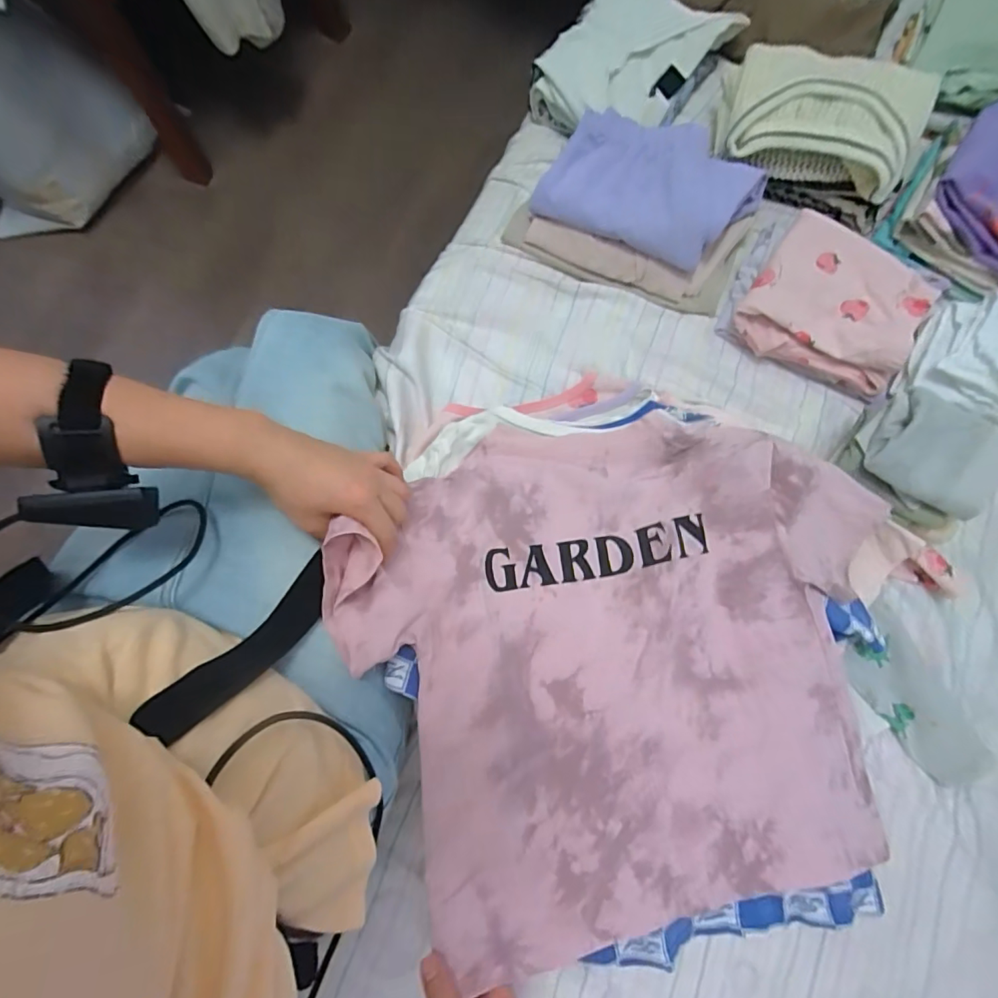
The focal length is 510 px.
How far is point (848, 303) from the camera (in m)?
0.527
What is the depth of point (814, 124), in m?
0.521
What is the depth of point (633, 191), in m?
0.531
